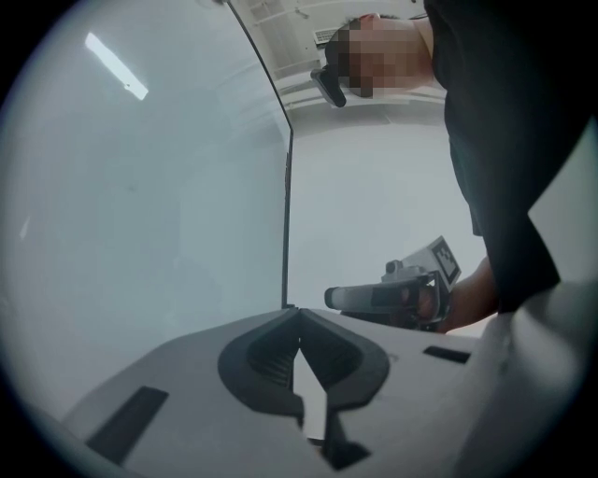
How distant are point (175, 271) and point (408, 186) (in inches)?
48.30

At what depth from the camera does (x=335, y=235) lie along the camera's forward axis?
87.6cm

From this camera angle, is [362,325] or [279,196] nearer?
[362,325]

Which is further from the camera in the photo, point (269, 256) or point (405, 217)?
point (405, 217)

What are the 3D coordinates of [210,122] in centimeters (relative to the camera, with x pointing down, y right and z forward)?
(-13.7, -10.4, 12.1)

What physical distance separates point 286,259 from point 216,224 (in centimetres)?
19.0

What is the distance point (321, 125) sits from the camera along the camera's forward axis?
135.2 centimetres

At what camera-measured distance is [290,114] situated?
142.1 cm

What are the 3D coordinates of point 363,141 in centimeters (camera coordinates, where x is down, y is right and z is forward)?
(-91.2, 59.5, 110.0)

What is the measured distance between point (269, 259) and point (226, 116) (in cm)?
23.3

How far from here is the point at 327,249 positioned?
862 millimetres

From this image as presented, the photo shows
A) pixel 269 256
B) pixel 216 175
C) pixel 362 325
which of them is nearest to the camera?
pixel 362 325

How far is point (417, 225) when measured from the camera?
2.416ft

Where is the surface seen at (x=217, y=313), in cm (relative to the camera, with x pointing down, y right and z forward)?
(7.7, -8.4, 12.2)

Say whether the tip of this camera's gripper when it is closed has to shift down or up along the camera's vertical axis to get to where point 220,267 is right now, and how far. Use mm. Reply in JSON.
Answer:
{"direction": "up", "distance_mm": 22}

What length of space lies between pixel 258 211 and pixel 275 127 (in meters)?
0.260

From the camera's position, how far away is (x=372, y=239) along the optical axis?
79.9 cm

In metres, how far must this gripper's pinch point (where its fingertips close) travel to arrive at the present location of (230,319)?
0.098

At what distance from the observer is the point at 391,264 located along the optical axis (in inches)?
7.77

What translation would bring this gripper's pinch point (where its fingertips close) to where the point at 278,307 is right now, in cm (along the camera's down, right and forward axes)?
(8.0, -4.7, 14.3)

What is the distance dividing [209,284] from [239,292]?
4.7cm

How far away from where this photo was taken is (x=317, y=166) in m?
1.137

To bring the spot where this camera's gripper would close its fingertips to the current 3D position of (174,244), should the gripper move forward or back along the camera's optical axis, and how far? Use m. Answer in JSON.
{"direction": "back", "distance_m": 0.019}

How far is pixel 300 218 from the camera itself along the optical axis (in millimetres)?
999

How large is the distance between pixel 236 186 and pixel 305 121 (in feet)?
6.265

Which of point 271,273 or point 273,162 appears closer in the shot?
point 271,273

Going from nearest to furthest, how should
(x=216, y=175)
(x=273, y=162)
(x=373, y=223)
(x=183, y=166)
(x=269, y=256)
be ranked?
(x=183, y=166), (x=216, y=175), (x=269, y=256), (x=273, y=162), (x=373, y=223)
